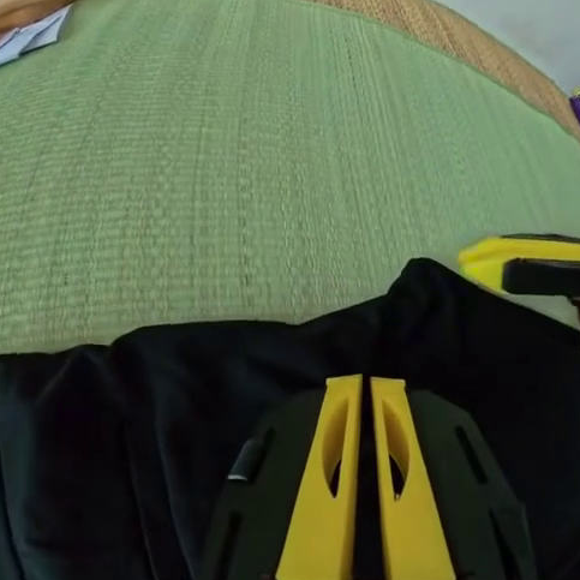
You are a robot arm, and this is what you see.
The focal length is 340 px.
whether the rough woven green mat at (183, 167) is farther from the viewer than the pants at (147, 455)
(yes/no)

Yes

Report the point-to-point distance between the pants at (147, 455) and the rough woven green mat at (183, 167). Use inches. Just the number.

9.7

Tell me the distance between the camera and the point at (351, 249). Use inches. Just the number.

12.7

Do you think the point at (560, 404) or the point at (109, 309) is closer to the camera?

point at (109, 309)

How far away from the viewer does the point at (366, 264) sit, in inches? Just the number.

12.6

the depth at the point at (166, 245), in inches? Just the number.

10.9

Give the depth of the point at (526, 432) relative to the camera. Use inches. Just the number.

10.7

